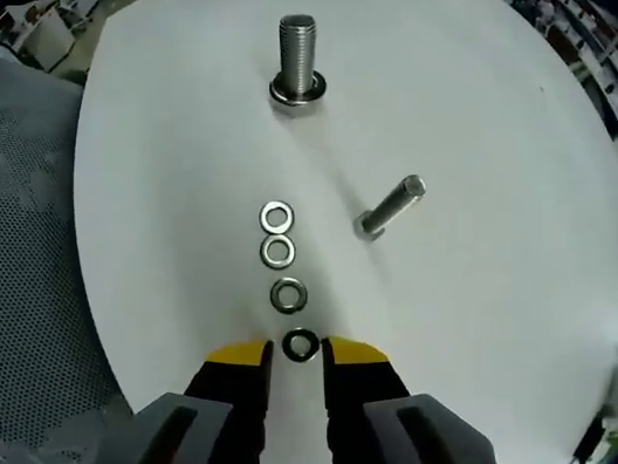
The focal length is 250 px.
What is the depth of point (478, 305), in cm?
12.4
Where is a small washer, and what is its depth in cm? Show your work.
Pixel: (275, 230)
Endpoints: (260, 217), (293, 217)
Size in the image = 293 - 260 = 33 px
True size ≈ 1.8 cm
Distance from the camera = focal length · true size / size in the image = 250 · 1.8 / 33 = 13.6 cm
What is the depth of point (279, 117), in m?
0.155
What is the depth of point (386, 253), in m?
0.134
